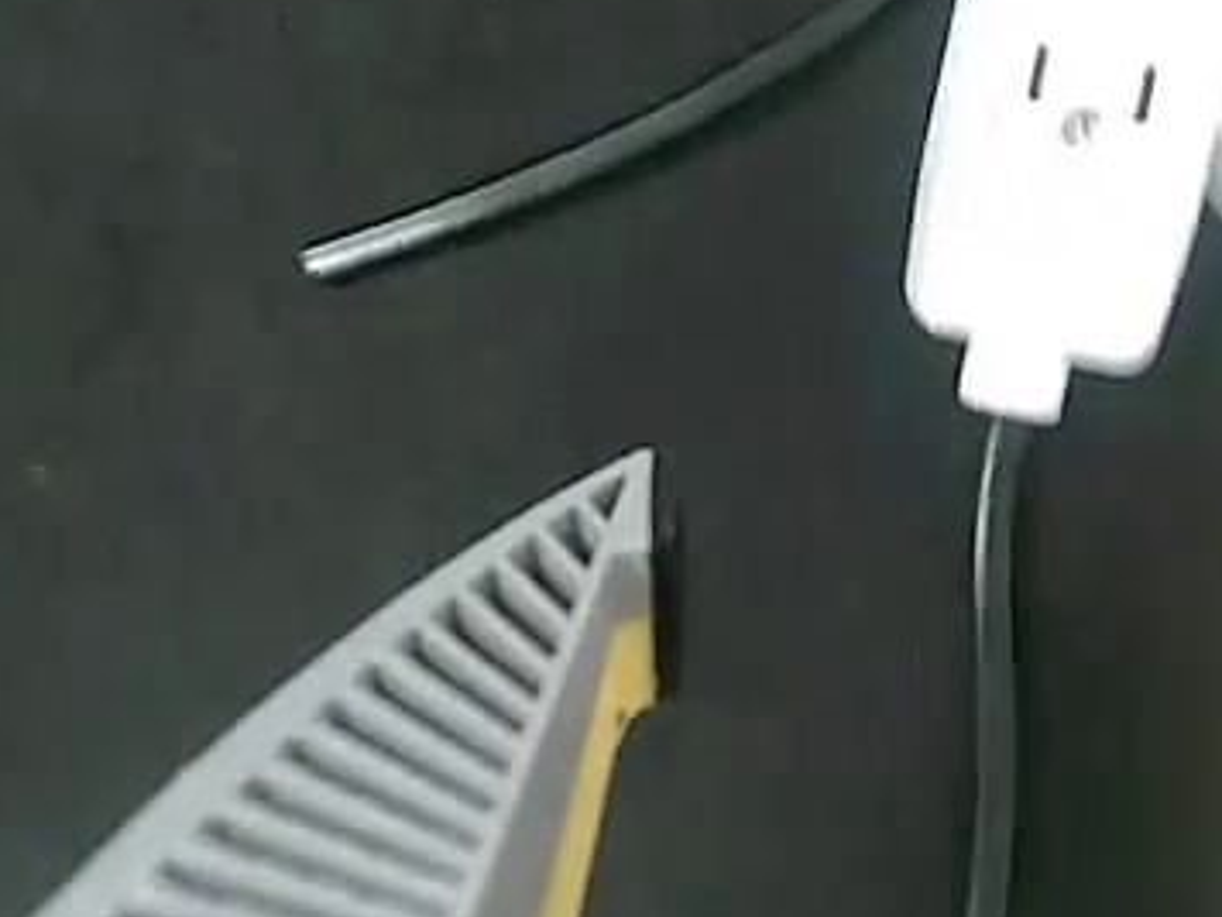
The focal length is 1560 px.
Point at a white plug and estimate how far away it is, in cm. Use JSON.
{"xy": [1096, 29], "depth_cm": 17.3}
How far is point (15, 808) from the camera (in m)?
0.19
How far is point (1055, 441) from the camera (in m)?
0.19
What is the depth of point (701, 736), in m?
0.19
